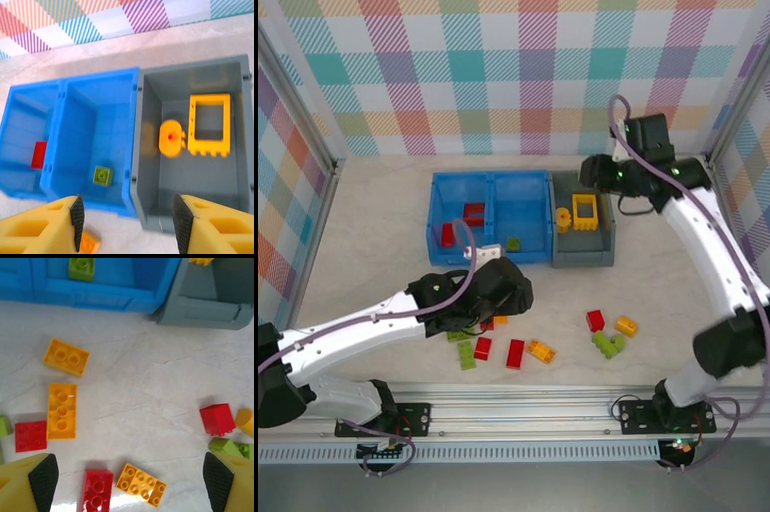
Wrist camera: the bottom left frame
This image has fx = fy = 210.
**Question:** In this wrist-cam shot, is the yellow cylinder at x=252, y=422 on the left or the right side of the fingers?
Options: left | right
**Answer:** right

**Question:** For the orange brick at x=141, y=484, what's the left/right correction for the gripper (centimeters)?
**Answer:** 1.5 centimeters to the right

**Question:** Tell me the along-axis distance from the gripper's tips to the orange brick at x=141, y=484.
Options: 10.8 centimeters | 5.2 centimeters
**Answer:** 10.8 centimeters

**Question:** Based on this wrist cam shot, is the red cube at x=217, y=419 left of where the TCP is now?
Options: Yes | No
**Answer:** No

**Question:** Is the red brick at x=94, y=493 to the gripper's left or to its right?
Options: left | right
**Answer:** left

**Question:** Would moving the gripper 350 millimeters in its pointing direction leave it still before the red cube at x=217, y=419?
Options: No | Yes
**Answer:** No

